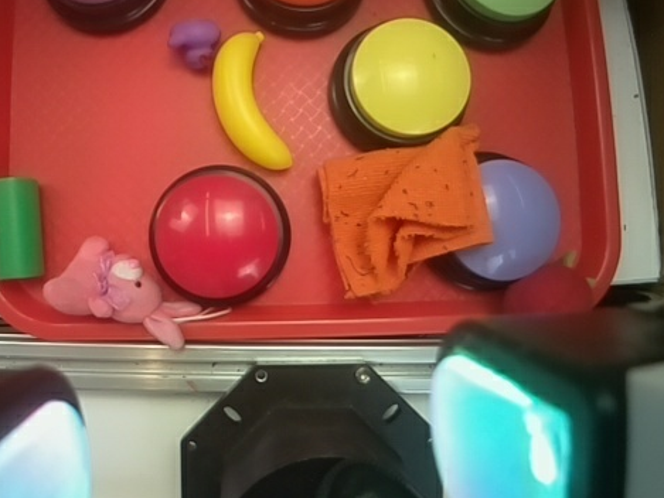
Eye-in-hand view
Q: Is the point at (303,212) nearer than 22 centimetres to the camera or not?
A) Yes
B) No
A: B
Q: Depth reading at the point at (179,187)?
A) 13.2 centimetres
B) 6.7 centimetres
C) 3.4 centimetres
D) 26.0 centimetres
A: D
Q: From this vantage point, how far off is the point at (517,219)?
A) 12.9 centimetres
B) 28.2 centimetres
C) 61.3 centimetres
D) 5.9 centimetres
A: B
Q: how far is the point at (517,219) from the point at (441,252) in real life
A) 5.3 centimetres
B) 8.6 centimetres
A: A
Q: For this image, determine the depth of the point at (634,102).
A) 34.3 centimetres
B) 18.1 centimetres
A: A
